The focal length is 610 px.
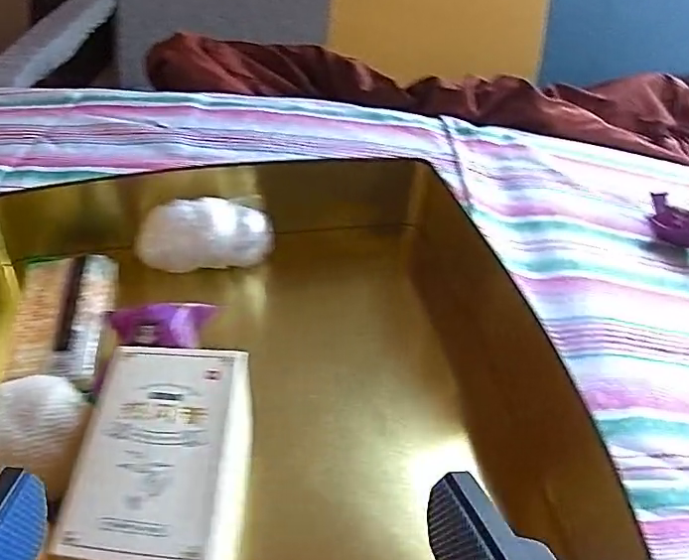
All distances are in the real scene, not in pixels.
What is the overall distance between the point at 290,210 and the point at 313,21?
715 mm

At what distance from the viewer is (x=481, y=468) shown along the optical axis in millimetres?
269

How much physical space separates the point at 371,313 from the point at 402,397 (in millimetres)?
59

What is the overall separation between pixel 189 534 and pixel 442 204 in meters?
0.245

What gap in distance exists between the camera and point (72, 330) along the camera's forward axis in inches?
10.95

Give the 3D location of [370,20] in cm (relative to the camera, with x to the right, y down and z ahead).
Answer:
(5.8, -43.9, 97.2)

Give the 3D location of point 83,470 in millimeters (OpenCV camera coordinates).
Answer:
(-85, 63, 181)

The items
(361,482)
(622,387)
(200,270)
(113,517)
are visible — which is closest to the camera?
(113,517)

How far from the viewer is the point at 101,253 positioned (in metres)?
0.355

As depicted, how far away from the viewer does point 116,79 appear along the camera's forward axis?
3.318 feet

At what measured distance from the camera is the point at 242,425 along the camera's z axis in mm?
230

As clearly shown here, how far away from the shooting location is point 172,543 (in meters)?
0.165

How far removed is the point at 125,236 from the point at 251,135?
17.0 centimetres

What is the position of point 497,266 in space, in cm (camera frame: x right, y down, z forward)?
(7.7, -0.7, 29.7)

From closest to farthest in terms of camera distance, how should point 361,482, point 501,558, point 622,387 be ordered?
point 501,558, point 361,482, point 622,387

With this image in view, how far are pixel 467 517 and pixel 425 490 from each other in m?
0.170

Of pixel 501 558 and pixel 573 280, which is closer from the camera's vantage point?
pixel 501 558

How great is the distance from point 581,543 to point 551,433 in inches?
2.03

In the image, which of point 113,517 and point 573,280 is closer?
point 113,517

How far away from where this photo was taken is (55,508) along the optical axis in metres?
0.198

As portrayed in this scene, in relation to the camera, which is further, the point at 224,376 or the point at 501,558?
the point at 224,376

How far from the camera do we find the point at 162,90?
591mm

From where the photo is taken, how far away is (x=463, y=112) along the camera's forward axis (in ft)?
1.866
